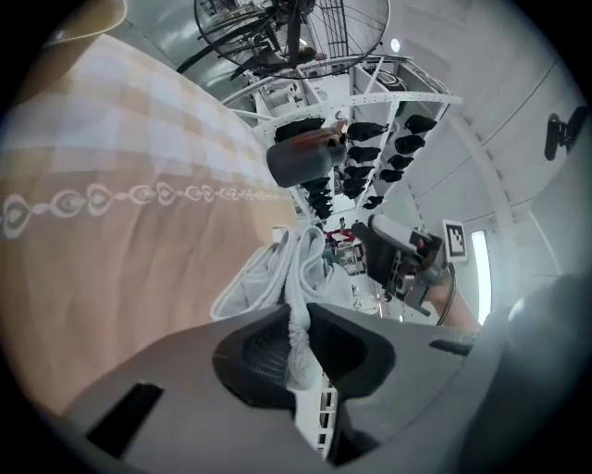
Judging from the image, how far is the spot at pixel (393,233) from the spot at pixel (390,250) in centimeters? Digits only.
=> 7.0
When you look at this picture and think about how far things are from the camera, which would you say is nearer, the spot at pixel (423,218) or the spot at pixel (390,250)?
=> spot at pixel (390,250)
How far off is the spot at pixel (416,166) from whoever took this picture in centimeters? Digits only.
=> 203.1
